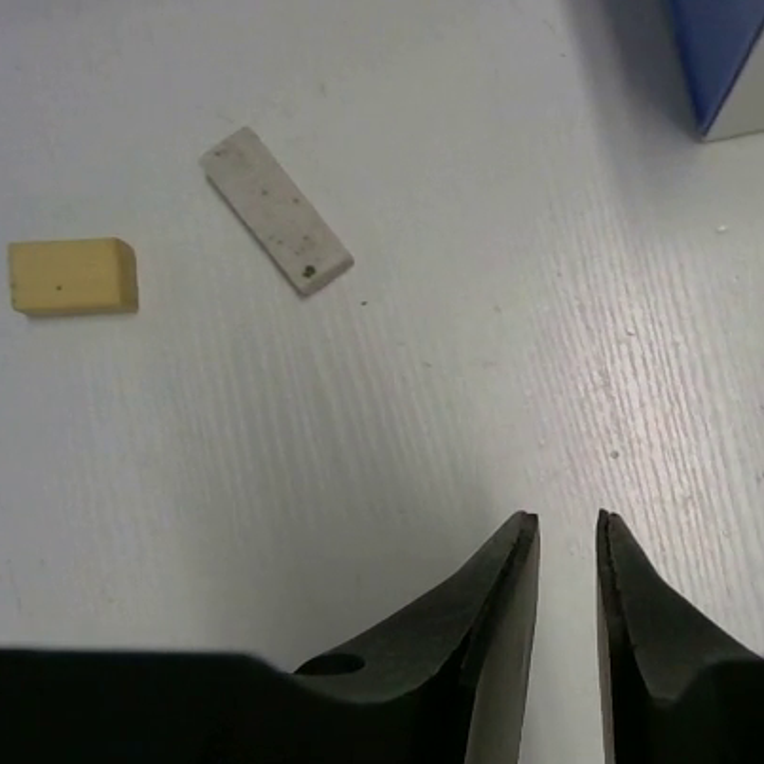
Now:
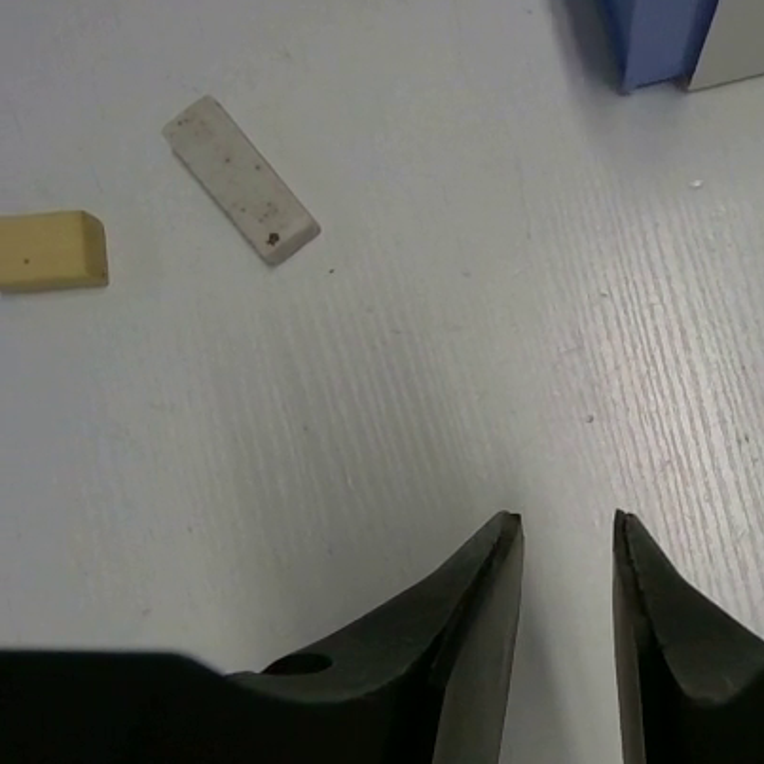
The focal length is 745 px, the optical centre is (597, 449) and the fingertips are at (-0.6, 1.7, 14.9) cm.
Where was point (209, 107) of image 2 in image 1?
[247, 138]
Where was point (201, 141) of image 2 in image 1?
[239, 172]
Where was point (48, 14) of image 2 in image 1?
[85, 39]
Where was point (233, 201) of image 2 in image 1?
[270, 233]
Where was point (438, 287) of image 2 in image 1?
[469, 322]
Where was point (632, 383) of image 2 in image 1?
[656, 421]
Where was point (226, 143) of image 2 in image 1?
[264, 175]
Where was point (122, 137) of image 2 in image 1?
[156, 165]
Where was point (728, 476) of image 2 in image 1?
[747, 512]
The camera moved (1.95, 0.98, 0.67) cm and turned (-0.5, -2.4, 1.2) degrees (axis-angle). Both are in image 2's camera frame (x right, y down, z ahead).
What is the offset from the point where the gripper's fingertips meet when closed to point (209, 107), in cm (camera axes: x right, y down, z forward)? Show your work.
Same point in image 1: (247, 138)
Lens distortion: small
Without the rotation = (247, 138) rotated by (0.5, 2.4, -1.2) degrees = (277, 143)
Disparity in x = 277 - 209 = 68 px
Pixels from centre = 277 - 597 = -320 px
Depth = (focal length · move right - pixels from centre · move ahead) / disparity = (745 · 1.95 - (-320) · 0.67) / 68 = (1452.75 - (-214.4)) / 68 = 1667.15 / 68 = 24.5 cm
Right of the camera ≈ -13.0 cm
Down from the camera ≈ -11.4 cm
Offset = (right, down, depth) - fingertips = (-13.0, -11.4, 24.5) - (-0.6, 1.7, 14.9) = (-12.4, -13.1, 9.6) cm
If I closed now, would that point be between the fingertips? no
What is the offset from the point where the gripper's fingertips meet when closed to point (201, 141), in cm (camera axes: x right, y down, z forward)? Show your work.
Same point in image 1: (239, 172)
Lens distortion: small
Without the rotation = (239, 172) rotated by (0.5, 2.4, -1.2) degrees = (270, 177)
Disparity in x = 270 - 201 = 69 px
Pixels from centre = 270 - 597 = -327 px
Depth = (focal length · move right - pixels from centre · move ahead) / disparity = (745 · 1.95 - (-327) · 0.67) / 69 = (1452.75 - (-219.09)) / 69 = 1671.84 / 69 = 24.2 cm
Right of the camera ≈ -13.0 cm
Down from the camera ≈ -10.1 cm
Offset = (right, down, depth) - fingertips = (-13.0, -10.1, 24.2) - (-0.6, 1.7, 14.9) = (-12.4, -11.8, 9.3) cm
If I closed now, would that point be between the fingertips? no
